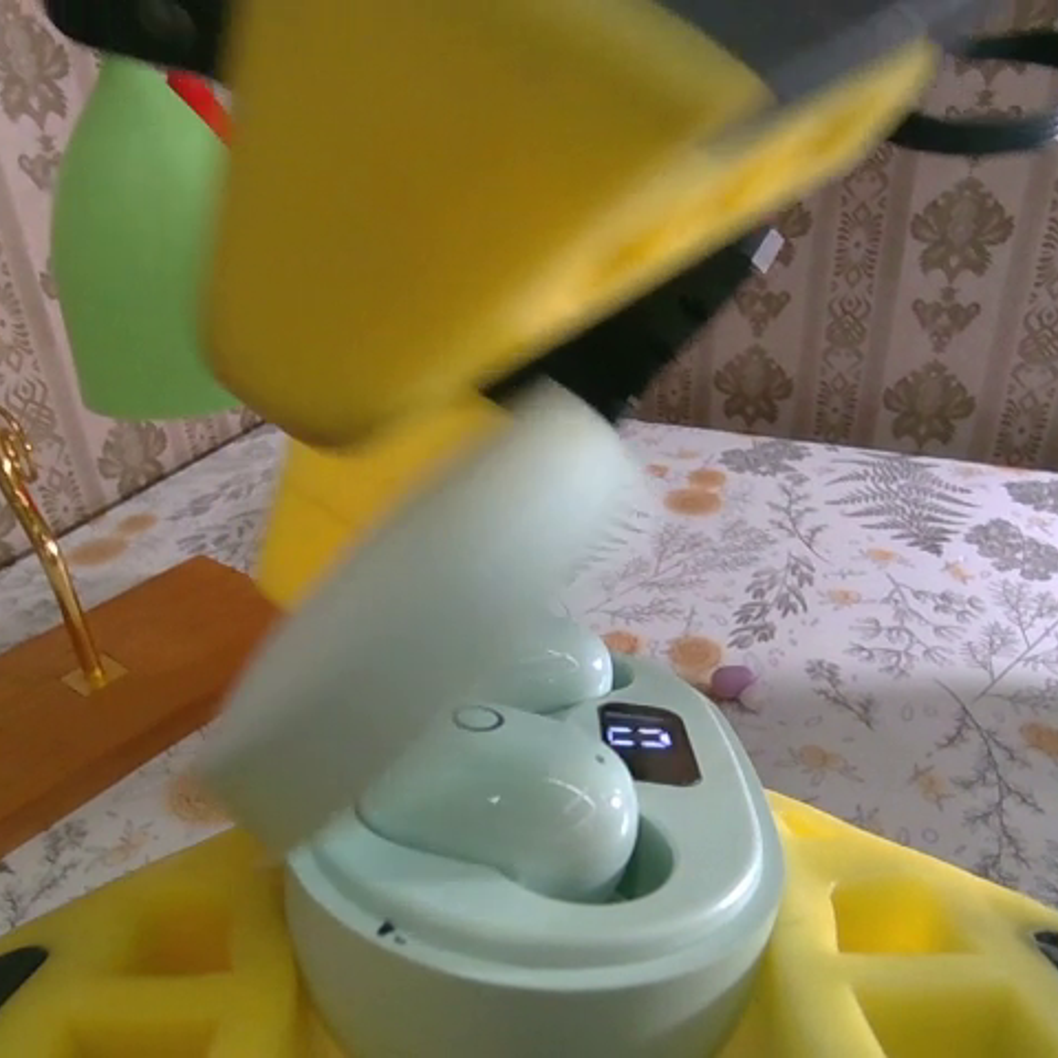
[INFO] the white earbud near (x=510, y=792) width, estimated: 1.8 cm
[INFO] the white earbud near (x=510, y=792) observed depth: 6.0 cm
